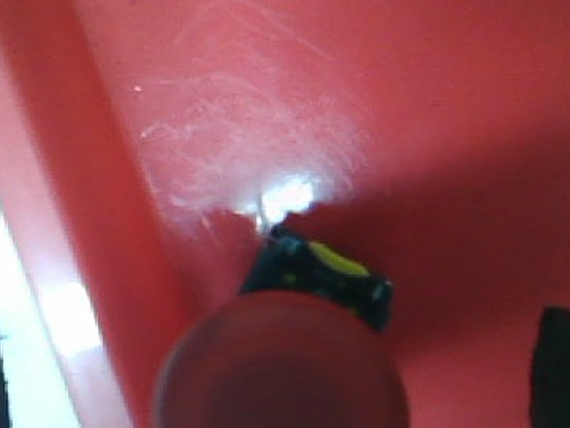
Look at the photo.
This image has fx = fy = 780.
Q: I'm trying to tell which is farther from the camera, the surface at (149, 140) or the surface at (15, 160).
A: I think the surface at (149, 140).
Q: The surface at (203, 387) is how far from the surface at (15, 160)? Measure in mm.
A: Best guess: 75mm.
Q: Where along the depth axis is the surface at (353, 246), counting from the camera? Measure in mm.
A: Depth: 186mm.
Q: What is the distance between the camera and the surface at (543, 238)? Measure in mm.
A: I'd estimate 182mm.
